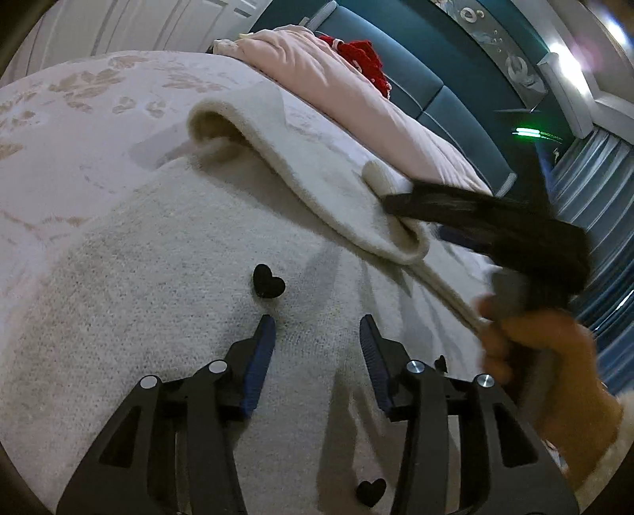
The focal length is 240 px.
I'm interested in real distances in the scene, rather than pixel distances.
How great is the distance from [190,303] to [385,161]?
0.733 m

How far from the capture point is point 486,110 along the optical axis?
1.227 meters

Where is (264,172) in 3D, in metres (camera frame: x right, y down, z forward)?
(-0.043, -0.070, 0.187)

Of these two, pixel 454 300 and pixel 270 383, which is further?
pixel 454 300

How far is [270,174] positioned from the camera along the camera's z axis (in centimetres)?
19.1

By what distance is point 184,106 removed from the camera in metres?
0.191

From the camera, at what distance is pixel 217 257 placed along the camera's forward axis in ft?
0.384

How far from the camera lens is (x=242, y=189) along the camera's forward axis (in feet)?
0.527

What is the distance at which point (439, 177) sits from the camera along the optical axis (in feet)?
2.496

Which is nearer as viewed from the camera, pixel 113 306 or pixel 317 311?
pixel 113 306

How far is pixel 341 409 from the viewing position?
0.104 m

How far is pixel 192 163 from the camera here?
14.3 cm

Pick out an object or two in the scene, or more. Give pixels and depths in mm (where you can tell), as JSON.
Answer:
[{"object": "teal headboard", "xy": [436, 67], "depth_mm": 1119}, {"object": "pale patterned bedspread", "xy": [59, 131]}, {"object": "cream knit sweater", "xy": [166, 285], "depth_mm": 91}, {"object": "red garment", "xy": [364, 60], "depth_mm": 801}, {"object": "pink duvet", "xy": [356, 107], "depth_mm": 601}]

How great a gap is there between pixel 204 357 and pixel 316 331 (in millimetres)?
61

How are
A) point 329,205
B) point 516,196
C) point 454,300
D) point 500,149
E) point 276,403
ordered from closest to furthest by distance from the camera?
point 276,403 → point 329,205 → point 454,300 → point 500,149 → point 516,196

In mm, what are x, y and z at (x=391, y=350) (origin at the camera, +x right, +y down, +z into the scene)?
(29, 36, 88)

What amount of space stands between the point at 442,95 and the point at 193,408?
1843 millimetres

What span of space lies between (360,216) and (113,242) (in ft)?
0.624
